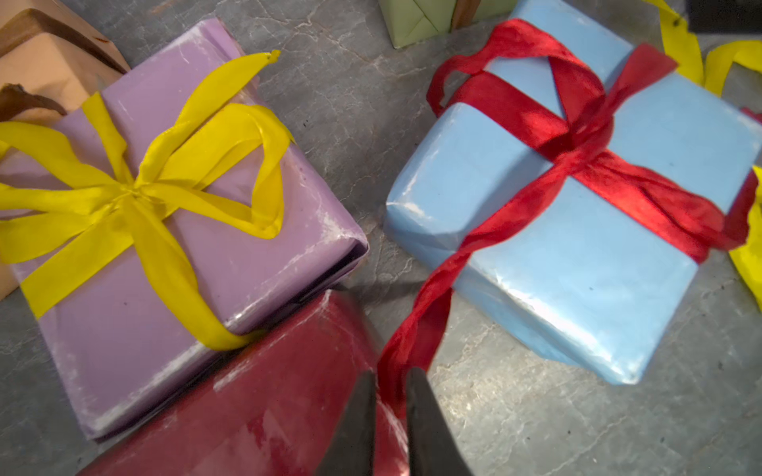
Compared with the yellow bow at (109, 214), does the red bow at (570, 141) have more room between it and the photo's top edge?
no

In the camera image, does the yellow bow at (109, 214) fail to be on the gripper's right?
yes

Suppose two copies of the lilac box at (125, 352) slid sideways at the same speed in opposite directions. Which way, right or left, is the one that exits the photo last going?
right

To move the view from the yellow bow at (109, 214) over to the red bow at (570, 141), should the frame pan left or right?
right

